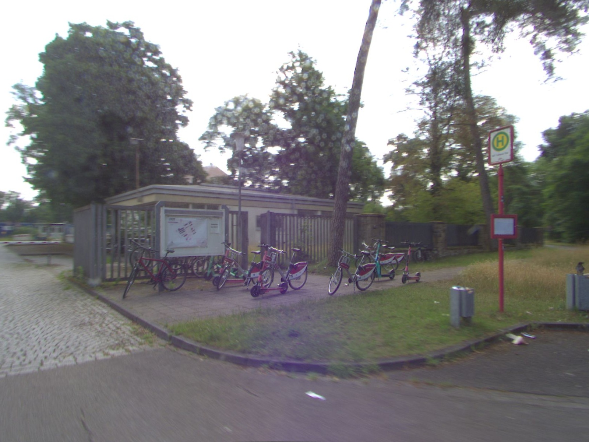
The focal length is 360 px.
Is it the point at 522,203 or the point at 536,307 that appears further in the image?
the point at 522,203

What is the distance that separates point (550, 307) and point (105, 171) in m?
28.9

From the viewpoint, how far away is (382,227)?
56.3ft

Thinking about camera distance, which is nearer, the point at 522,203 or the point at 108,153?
the point at 108,153

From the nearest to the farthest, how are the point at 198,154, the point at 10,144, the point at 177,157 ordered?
1. the point at 177,157
2. the point at 198,154
3. the point at 10,144

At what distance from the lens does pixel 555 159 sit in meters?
58.6

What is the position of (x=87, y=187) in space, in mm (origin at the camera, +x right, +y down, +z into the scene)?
(-17543, -2727, 29690)

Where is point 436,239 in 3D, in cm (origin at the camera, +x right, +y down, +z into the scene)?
(797, 103, 2077)

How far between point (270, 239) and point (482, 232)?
17471 mm

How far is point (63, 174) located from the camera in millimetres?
28621

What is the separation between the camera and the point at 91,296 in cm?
880

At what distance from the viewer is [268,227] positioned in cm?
1371

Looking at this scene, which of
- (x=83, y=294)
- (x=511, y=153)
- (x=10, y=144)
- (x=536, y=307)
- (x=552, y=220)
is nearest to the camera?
(x=511, y=153)

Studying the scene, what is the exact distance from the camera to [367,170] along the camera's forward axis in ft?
106

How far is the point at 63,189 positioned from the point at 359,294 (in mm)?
33020

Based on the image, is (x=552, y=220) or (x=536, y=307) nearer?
(x=536, y=307)

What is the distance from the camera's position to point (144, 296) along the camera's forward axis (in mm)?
8235

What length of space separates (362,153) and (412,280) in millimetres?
25943

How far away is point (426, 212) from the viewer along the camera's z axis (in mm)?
28887

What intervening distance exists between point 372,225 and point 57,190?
28.2 m

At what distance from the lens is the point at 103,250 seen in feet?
32.2

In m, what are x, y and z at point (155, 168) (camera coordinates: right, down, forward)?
(-11.57, -4.23, 29.57)

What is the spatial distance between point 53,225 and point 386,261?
67833mm
